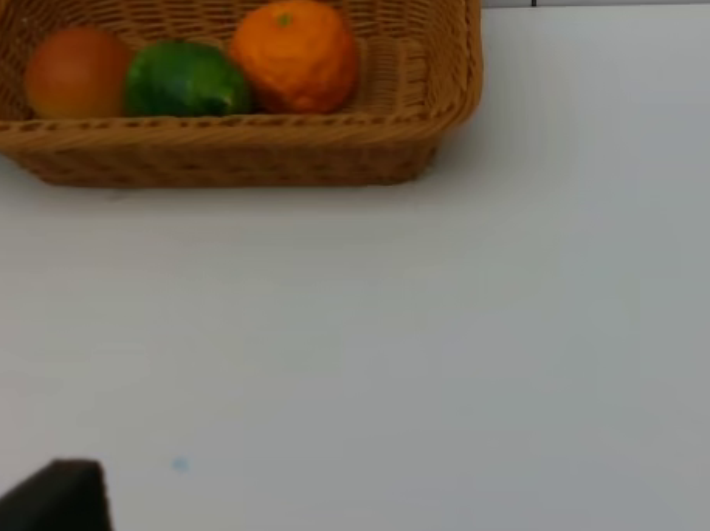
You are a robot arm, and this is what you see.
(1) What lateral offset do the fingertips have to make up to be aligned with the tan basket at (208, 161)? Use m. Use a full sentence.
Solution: The lateral shift required before the jaws line up with the tan basket at (208, 161) is 0.13m left.
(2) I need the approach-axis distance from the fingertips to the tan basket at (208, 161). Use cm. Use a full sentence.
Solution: The along-axis distance from the fingertips to the tan basket at (208, 161) works out to 41cm.
